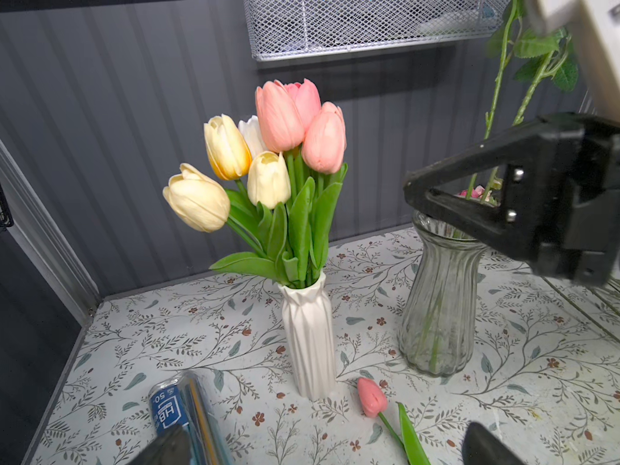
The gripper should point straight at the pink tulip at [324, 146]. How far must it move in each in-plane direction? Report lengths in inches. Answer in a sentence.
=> Adjust 0.0 inches right and 2.5 inches up.
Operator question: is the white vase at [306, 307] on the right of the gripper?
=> No
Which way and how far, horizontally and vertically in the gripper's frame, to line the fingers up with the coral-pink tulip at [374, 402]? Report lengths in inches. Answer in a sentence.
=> You'd move 2.5 inches right and 8.4 inches down.
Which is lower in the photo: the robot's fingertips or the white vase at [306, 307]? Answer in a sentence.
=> The robot's fingertips are lower in the photo.
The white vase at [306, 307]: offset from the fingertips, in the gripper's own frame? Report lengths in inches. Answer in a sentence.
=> Move the gripper 0.7 inches left, 3.5 inches down and 7.9 inches forward.
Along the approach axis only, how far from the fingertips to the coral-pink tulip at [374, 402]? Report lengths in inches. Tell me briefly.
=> Roughly 7.6 inches.
